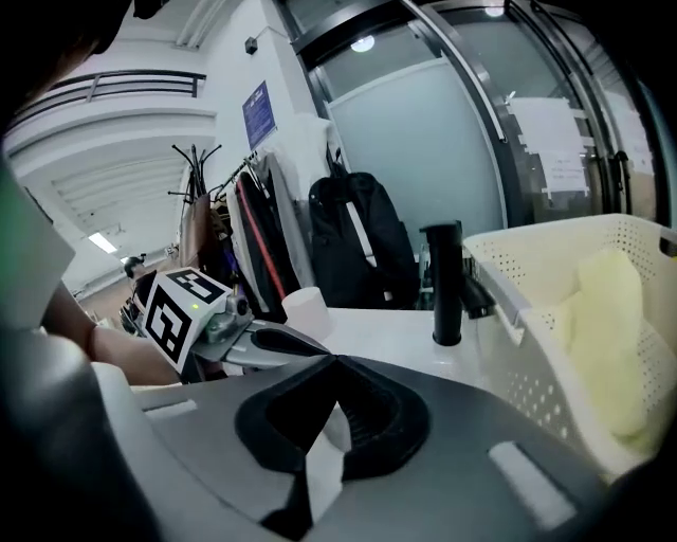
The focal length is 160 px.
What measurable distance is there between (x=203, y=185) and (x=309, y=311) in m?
0.927

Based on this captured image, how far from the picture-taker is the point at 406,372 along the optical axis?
0.074 meters

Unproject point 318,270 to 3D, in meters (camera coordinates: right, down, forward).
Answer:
(-0.061, -0.012, 0.497)

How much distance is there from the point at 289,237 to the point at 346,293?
1.035ft

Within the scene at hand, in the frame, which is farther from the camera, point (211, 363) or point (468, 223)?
point (468, 223)

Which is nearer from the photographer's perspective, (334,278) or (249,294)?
(334,278)

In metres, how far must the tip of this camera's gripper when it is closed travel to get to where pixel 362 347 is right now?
0.187

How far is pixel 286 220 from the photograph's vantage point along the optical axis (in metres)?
0.572

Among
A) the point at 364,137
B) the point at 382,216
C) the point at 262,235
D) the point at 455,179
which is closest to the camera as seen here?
the point at 382,216

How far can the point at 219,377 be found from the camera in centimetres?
11.5

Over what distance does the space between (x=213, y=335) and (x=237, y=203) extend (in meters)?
0.739

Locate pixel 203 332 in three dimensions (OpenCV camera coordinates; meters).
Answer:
(-0.121, 0.053, 0.114)

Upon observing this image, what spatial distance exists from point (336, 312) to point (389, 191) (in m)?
0.878

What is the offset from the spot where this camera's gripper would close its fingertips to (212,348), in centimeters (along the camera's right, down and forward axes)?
(-10.0, 1.0, 0.1)

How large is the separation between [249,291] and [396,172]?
1.074 m

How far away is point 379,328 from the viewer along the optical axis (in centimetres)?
29.6

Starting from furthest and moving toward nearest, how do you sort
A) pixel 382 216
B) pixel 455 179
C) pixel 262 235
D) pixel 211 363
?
pixel 455 179 → pixel 262 235 → pixel 382 216 → pixel 211 363

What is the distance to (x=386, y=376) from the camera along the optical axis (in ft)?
0.229

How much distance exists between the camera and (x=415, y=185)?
83.2cm

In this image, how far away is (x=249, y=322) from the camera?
172mm

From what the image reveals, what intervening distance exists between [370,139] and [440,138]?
1.392 ft

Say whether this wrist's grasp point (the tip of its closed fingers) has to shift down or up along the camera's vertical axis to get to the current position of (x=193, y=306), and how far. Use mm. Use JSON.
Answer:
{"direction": "up", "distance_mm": 27}

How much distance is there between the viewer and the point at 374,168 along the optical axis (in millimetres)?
905

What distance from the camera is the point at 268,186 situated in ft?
2.106

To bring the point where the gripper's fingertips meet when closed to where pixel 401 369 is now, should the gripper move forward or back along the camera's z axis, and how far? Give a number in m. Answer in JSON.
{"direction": "back", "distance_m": 0.030}

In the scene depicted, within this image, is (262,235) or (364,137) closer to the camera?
(262,235)

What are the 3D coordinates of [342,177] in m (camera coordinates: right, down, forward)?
(0.014, -0.368, 0.553)
